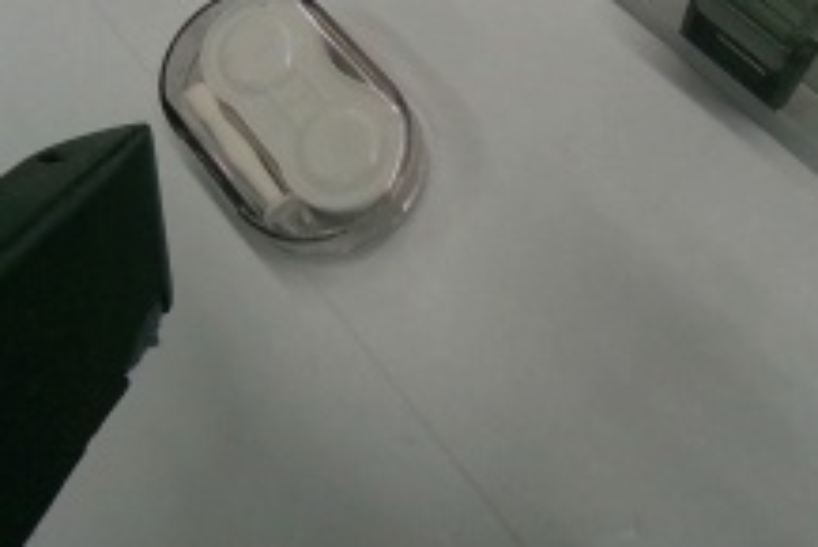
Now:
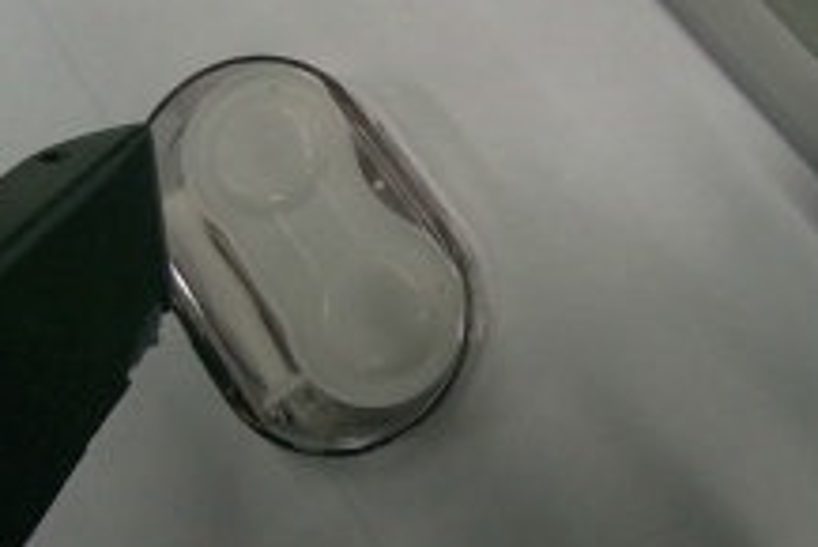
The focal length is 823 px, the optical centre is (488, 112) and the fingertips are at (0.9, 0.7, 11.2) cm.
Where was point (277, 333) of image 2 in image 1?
[271, 169]
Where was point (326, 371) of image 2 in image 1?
[308, 189]
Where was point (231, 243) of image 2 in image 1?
[238, 113]
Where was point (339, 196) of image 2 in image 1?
[314, 73]
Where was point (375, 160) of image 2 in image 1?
[338, 48]
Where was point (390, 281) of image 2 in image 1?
[352, 124]
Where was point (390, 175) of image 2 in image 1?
[350, 56]
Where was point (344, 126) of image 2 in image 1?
[316, 28]
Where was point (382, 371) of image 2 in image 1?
[348, 185]
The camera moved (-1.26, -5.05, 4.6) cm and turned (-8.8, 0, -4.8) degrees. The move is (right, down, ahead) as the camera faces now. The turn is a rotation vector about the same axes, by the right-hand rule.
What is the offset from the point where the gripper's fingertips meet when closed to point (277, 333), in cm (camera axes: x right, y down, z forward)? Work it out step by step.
Match in image 1: (271, 169)
Lens distortion: small
Corrected for the turn = (271, 169) rotated by (8.8, 0, 4.8) degrees = (272, 24)
Disparity in y = 24 - 333 = -309 px
Pixels from centre = 24 - 112 = -88 px
Depth = (focal length · move down - pixels from centre · move ahead) / disparity = (823 · (-5.05) - (-88) · 4.6) / (-309) = (-4156.15 - (-404.8)) / (-309) = -3751.35 / (-309) = 12.1 cm
Right of the camera = (x - centre x) · depth / focal length = (277 - 488) · 12.1 / 823 = -3.1 cm
Down from the camera = (y - centre y) · depth / focal length = (333 - 112) · 12.1 / 823 = 3.2 cm
From the fingertips = (right, down, depth) - fingertips = (-3.1, 3.2, 12.1) - (0.9, 0.7, 11.2) = (-4.0, 2.5, 0.9) cm
If I closed now, would that point be between the fingertips? no
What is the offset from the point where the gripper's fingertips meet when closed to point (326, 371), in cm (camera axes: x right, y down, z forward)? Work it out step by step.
Match in image 1: (308, 189)
Lens distortion: small
Corrected for the turn = (308, 189) rotated by (8.8, 0, 4.8) degrees = (308, 47)
Disparity in y = 47 - 371 = -324 px
Pixels from centre = 47 - 112 = -65 px
Depth = (focal length · move down - pixels from centre · move ahead) / disparity = (823 · (-5.05) - (-65) · 4.6) / (-324) = (-4156.15 - (-299)) / (-324) = -3857.15 / (-324) = 11.9 cm
Right of the camera = (x - centre x) · depth / focal length = (326 - 488) · 11.9 / 823 = -2.3 cm
Down from the camera = (y - centre y) · depth / focal length = (371 - 112) · 11.9 / 823 = 3.7 cm
From the fingertips = (right, down, depth) - fingertips = (-2.3, 3.7, 11.9) - (0.9, 0.7, 11.2) = (-3.2, 3.0, 0.7) cm
If I closed now, would that point be between the fingertips? no
